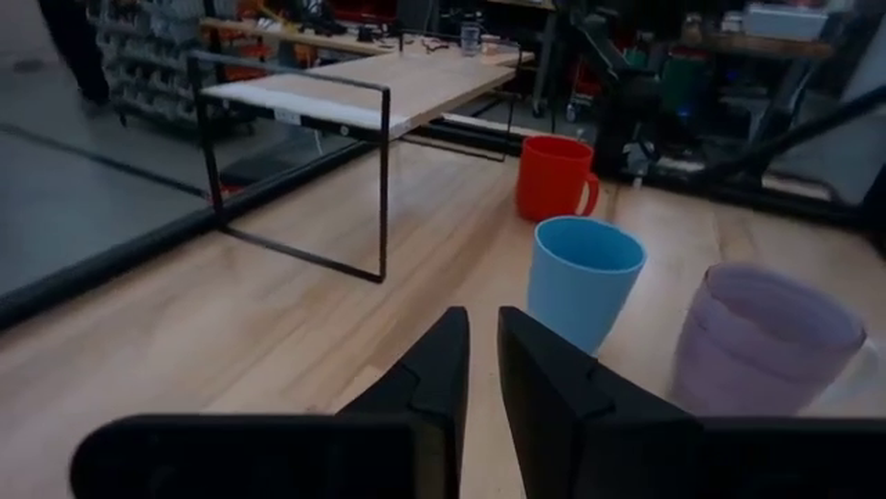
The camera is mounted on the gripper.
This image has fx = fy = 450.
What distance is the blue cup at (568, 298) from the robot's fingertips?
20.6 centimetres
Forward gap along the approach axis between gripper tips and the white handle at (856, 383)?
20.9 centimetres
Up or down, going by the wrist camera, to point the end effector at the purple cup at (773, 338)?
Down
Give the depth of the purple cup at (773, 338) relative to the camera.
24.8 centimetres
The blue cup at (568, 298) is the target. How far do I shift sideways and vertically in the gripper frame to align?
Right by 7.1 centimetres; down by 7.6 centimetres
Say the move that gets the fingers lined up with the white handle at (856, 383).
Right by 32.3 centimetres; down by 16.7 centimetres
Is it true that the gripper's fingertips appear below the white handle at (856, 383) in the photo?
No
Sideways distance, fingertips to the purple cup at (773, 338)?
Right by 17.2 centimetres
